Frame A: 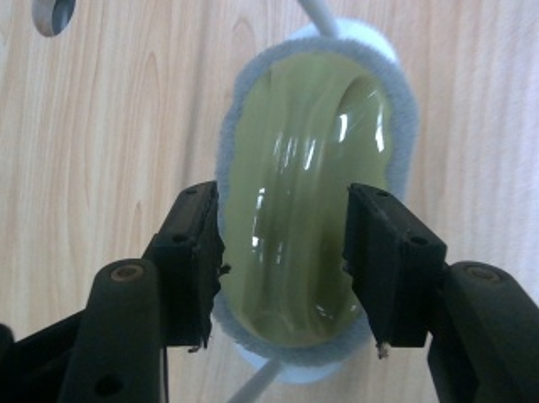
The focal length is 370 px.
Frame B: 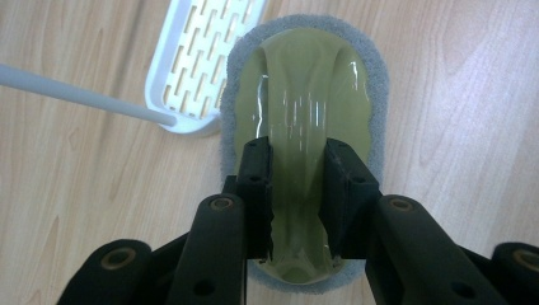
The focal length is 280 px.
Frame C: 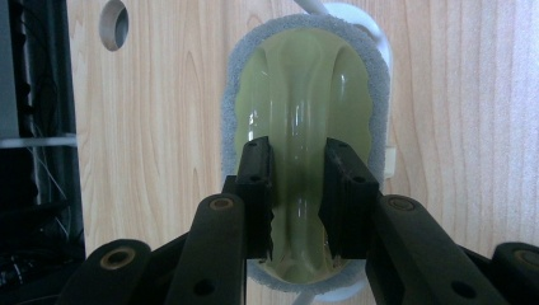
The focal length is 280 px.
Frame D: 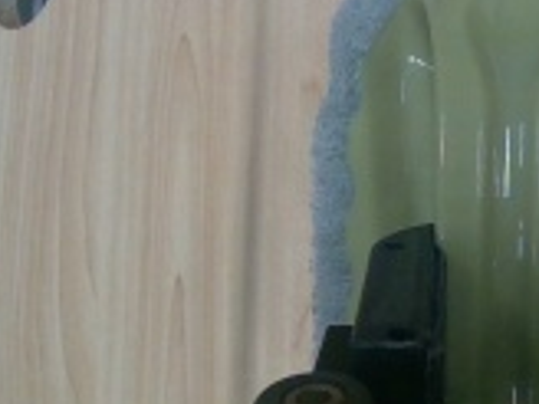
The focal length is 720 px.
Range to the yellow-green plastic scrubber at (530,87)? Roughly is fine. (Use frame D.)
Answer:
roughly 4 inches
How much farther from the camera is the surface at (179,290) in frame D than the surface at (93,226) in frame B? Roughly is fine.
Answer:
2 inches
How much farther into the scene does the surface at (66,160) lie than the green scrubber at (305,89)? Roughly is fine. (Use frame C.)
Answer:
roughly 55 inches
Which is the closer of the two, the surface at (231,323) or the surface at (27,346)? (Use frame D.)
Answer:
the surface at (231,323)
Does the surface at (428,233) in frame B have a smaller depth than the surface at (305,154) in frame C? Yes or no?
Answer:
yes
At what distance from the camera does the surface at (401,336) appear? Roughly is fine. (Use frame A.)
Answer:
roughly 3 inches
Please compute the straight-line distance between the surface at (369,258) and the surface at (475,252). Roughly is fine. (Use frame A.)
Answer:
roughly 4 inches
